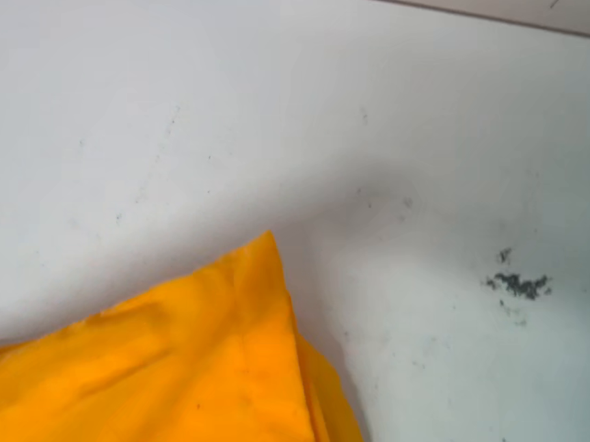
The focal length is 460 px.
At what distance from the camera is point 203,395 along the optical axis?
18.6 centimetres

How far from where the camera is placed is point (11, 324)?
0.804ft

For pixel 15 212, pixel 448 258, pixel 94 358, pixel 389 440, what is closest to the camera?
pixel 94 358

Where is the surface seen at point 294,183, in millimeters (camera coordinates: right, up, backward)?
(-1, 20, -257)

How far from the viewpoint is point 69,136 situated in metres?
0.276

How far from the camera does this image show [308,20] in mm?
287

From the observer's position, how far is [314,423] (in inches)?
7.27

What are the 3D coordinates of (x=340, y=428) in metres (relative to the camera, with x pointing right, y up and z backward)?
(0.019, -0.087, -0.210)

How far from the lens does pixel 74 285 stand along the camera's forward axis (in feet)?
0.817

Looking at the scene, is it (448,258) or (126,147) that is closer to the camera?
(448,258)

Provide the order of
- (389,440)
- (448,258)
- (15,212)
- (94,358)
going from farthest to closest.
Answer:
(15,212) > (448,258) > (389,440) > (94,358)

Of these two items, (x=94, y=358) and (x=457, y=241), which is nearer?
(x=94, y=358)

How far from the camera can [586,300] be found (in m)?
0.230

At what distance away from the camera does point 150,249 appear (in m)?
0.252

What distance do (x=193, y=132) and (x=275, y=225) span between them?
2.93 inches

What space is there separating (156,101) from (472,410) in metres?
0.232

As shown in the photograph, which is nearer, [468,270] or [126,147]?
[468,270]

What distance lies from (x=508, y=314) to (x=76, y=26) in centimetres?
30.8

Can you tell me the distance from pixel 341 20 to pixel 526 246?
0.527ft

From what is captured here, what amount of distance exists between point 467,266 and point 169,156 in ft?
0.566

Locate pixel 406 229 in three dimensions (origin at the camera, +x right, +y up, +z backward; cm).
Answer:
(5.7, -0.4, -24.6)

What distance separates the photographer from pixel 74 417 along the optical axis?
18.0cm

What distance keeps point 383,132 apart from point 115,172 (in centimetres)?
15.7
